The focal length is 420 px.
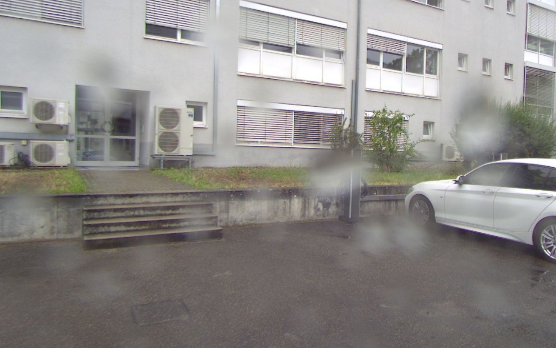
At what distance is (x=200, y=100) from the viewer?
1308 cm

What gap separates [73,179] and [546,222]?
7.71 metres

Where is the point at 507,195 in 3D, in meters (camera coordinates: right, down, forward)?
(3.63, 0.33, 6.42)

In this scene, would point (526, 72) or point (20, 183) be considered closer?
point (20, 183)

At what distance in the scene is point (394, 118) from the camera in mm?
13556

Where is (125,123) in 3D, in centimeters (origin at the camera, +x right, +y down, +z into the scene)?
(-602, -195, 1693)

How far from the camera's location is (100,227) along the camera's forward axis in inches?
248

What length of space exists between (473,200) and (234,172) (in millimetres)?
5521

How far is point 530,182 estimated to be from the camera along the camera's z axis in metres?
6.15

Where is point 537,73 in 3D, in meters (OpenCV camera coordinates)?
(13.59, -5.07, 20.97)

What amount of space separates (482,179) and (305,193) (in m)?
3.33

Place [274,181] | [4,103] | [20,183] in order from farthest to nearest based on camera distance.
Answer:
[4,103], [274,181], [20,183]

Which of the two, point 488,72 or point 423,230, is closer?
point 423,230

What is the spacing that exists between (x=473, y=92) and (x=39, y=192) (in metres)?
18.1

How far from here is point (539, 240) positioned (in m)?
5.93

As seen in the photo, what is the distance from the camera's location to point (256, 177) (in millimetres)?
9925

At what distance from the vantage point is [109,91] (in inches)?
572

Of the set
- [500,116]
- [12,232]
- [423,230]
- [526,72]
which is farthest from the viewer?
[526,72]

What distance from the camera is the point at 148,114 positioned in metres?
12.3

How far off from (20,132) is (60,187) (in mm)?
5176

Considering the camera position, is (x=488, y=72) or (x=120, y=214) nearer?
(x=120, y=214)

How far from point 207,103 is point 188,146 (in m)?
1.59

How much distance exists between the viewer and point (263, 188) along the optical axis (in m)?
8.15
